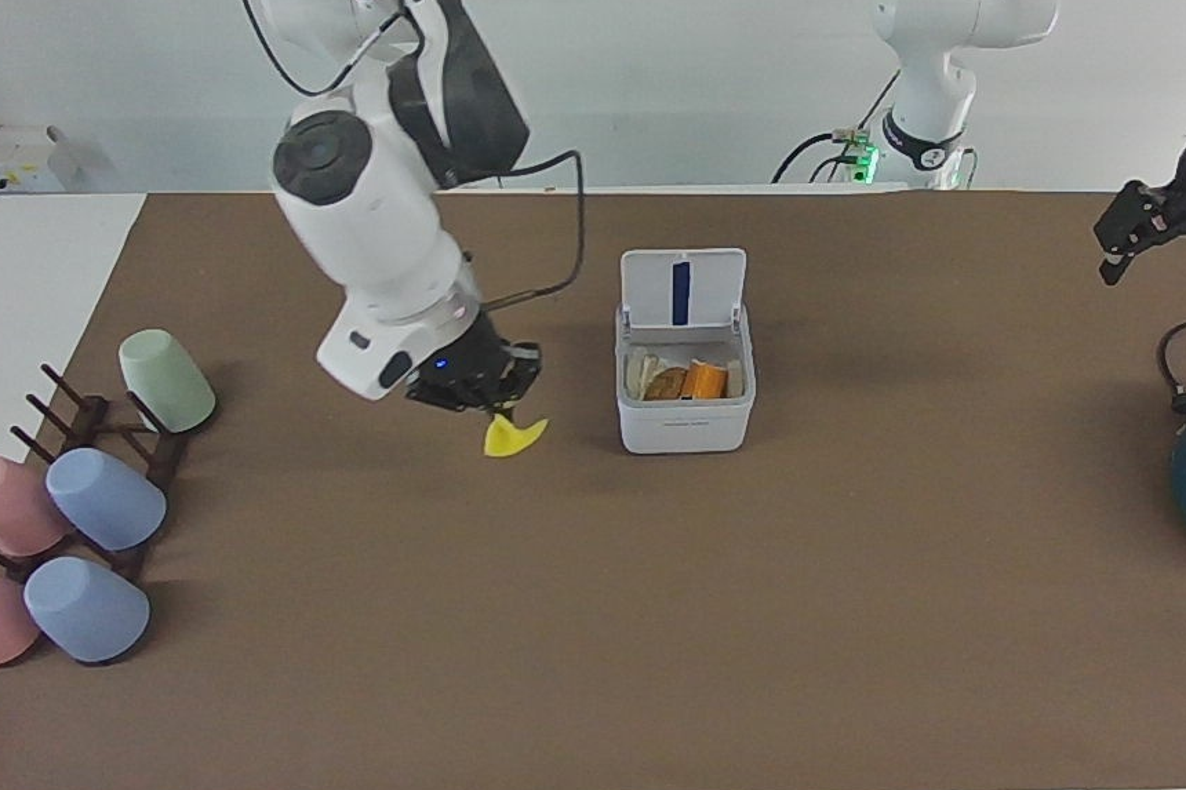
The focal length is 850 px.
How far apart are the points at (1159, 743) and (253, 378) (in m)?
1.07
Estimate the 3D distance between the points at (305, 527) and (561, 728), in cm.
35.8
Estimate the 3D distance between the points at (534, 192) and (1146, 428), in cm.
86.7
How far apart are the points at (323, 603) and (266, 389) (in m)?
0.29
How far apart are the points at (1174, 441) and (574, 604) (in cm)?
72.8
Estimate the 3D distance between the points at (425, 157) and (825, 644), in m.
0.61
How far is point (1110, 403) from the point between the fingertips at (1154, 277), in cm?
33.1
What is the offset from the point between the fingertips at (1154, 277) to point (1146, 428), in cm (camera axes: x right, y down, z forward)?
14.4, 15.8, 26.5
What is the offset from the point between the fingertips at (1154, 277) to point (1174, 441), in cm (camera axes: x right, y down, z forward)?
16.5, 17.2, 24.6
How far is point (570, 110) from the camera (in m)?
1.90
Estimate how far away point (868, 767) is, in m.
0.80
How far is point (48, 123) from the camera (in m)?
1.85
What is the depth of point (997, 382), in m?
1.05
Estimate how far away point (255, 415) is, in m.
1.01
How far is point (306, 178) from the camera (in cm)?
52.7
